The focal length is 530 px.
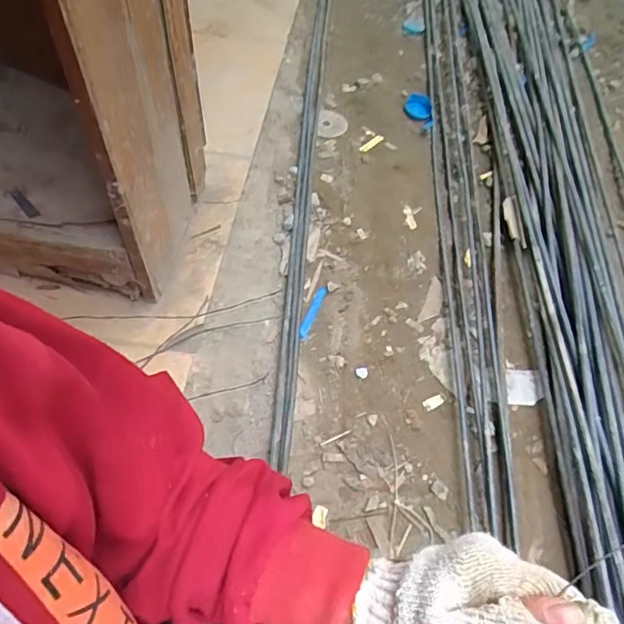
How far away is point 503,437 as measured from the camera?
0.702m

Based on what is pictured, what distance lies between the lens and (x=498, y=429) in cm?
70.8

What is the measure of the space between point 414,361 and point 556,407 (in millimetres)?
199

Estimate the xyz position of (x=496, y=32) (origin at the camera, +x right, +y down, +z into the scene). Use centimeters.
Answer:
(41.8, -63.2, 119.4)

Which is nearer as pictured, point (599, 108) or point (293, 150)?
point (293, 150)

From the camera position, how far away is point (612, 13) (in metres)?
1.301

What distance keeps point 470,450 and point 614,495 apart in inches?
6.97

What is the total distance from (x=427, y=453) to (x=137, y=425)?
1.618 feet

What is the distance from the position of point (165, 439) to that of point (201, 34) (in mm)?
1040

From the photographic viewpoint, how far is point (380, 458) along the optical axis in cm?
67.8

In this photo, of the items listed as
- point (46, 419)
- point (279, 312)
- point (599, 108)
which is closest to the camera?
point (46, 419)

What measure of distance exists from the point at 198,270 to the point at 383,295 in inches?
11.05

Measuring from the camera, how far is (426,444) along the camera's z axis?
689mm

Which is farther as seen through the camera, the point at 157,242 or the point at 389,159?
the point at 389,159

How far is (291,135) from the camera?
3.222 ft

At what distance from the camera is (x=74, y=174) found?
0.732 metres

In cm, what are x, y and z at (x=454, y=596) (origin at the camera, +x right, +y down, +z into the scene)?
(6.9, 13.8, 25.5)

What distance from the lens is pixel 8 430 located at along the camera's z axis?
0.183 m

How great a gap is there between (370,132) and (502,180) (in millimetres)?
260

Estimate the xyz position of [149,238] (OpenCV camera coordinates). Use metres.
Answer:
(-0.202, -0.092, 0.655)

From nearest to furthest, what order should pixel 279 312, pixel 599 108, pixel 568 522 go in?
pixel 568 522, pixel 279 312, pixel 599 108

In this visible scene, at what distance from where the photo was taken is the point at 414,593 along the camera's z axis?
0.866ft

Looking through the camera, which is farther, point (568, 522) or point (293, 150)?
point (293, 150)
